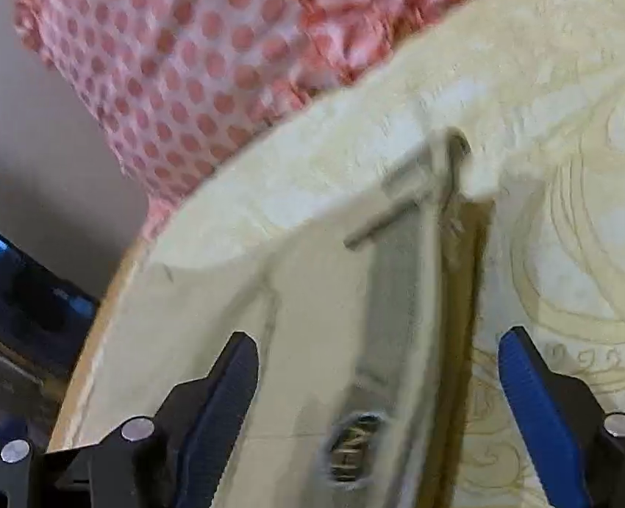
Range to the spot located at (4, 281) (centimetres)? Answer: 99.1cm
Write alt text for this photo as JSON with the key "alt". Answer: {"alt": "A gripper with blue pads reaches toward a beige fabric item on a cream patterned surface, near a pink polka-dot pillow."}
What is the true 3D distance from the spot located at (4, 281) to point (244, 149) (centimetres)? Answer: 89.5cm
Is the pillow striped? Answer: No, the pillow has a polka-dot pattern.
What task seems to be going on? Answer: Grasping a beige fabric item
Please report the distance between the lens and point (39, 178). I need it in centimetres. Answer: 96.6cm
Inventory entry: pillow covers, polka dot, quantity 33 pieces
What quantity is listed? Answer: 33 pieces
